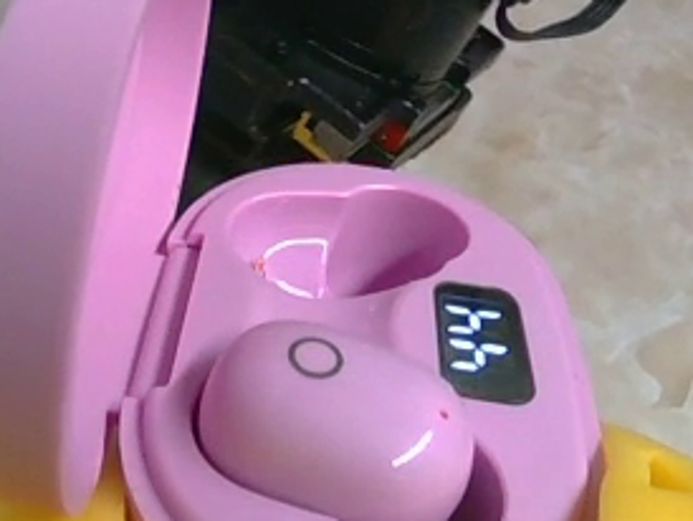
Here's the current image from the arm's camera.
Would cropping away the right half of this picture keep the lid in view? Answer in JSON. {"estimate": "yes"}
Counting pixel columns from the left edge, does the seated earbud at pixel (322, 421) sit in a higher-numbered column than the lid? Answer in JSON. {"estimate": "yes"}
